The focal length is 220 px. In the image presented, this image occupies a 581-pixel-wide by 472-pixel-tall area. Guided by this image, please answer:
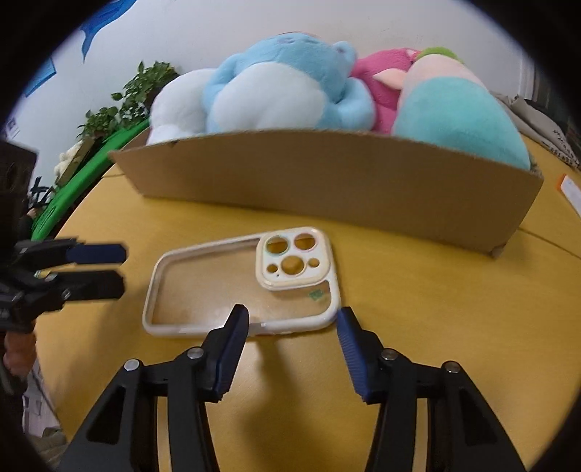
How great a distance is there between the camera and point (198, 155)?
0.157 m

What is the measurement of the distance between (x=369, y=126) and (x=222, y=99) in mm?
140

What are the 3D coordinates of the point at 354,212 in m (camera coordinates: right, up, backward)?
(0.045, 0.028, -0.156)

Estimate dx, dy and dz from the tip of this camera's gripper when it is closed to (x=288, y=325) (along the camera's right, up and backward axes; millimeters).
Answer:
(-3, -9, -1)

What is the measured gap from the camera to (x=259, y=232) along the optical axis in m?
0.187

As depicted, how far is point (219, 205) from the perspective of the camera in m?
0.221

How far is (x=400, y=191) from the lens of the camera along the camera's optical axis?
11.9 cm

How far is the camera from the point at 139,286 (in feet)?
0.592

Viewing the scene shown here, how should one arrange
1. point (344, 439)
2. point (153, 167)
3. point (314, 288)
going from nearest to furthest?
point (344, 439)
point (314, 288)
point (153, 167)

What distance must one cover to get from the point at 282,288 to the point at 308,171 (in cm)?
7.7

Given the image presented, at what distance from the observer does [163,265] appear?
0.609ft

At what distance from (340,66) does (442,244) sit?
19.2cm

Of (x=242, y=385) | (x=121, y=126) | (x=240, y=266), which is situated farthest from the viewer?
(x=121, y=126)

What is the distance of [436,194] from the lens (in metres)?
0.108

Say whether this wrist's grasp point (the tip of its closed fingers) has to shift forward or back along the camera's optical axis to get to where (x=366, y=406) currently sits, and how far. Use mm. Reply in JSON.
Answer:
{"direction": "back", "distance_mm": 31}

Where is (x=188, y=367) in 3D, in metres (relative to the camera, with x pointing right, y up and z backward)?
(-0.037, -0.042, -0.066)

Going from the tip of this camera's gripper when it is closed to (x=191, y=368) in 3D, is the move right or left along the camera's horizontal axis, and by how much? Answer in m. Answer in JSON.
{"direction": "left", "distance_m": 0.037}

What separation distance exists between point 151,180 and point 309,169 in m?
0.205

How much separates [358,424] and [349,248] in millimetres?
120

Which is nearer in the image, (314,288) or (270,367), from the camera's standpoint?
(270,367)

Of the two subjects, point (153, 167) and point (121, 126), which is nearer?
point (153, 167)

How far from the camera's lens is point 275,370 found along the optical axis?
0.121m

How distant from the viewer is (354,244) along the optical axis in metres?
0.162

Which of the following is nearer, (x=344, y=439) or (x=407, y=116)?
(x=344, y=439)

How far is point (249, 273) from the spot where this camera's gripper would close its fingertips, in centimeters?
5.1

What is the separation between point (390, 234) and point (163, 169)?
8.74 inches

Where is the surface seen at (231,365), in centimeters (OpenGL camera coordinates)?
(-2.6, -4.8, -8.2)
